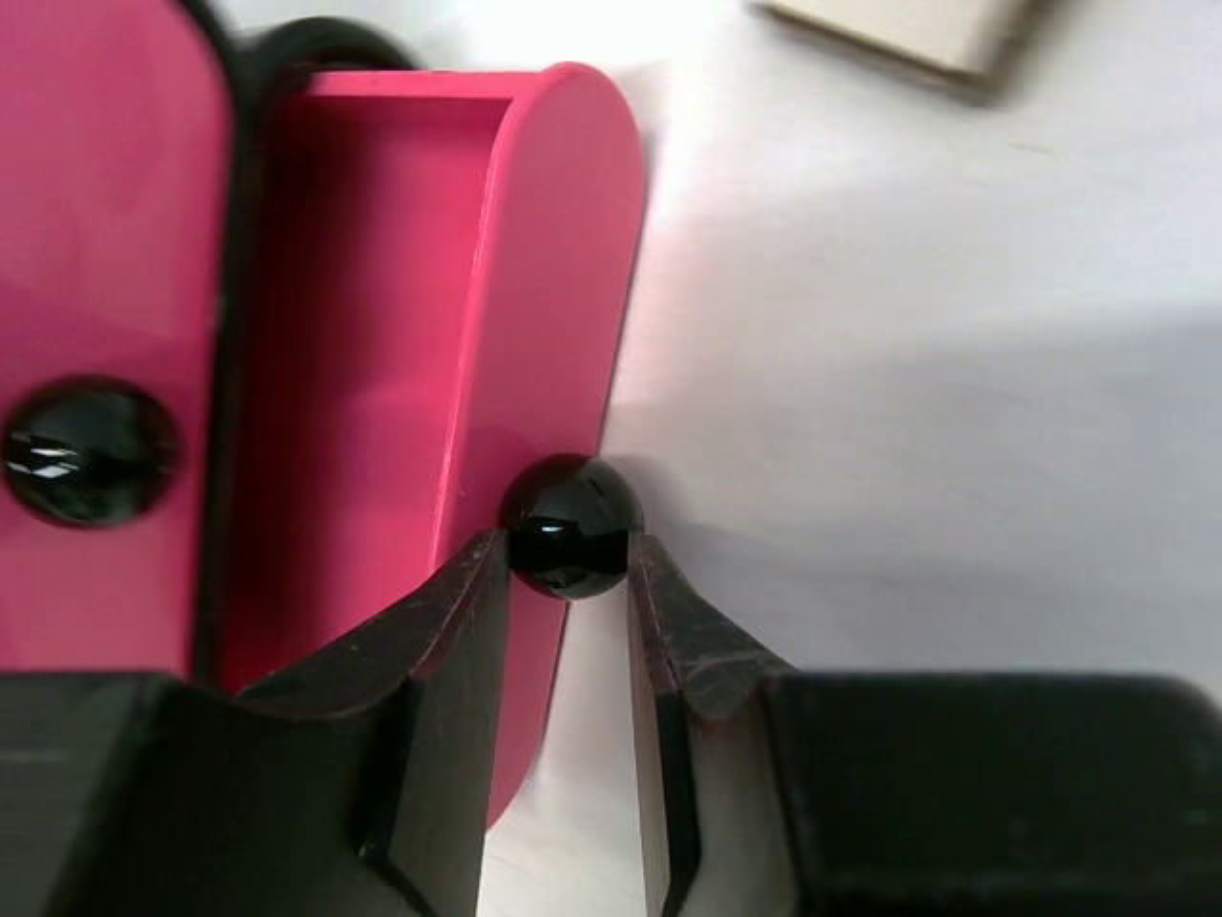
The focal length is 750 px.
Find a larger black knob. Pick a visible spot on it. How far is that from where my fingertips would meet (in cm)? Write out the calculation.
Where the fingertips would meet: pixel (569, 550), depth ≈ 14.9 cm
Larger black knob: pixel (90, 449), depth ≈ 14.2 cm
Forward = object depth - fingertip depth = 14.2 - 14.9 = -0.7 cm
Right of the fingertips ≈ -9.2 cm
Down from the fingertips ≈ -2.0 cm
Straight-line distance = √(forward² + right² + down²) = √((-0.7)² + (-9.2)² + (-2.0)²) = 9.4 cm
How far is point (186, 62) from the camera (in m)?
0.16
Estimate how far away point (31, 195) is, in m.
0.14
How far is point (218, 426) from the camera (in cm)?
17.2
